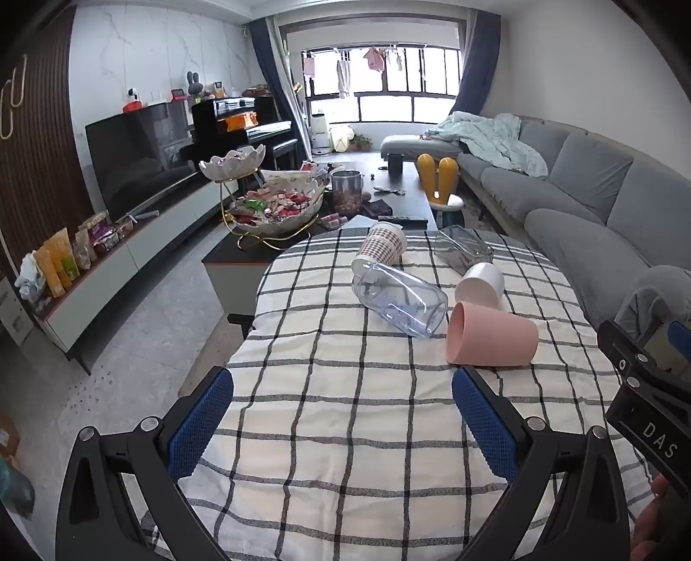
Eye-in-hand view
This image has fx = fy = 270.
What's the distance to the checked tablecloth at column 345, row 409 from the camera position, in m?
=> Roughly 0.27m.
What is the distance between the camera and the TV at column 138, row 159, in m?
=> Roughly 1.31m.
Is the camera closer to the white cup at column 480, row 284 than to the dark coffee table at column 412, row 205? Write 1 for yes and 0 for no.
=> 1
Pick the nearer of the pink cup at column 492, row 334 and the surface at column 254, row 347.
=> The pink cup at column 492, row 334.
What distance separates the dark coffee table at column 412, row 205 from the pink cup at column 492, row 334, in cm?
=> Roughly 78cm.
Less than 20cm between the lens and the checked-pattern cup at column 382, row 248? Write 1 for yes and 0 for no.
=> 0
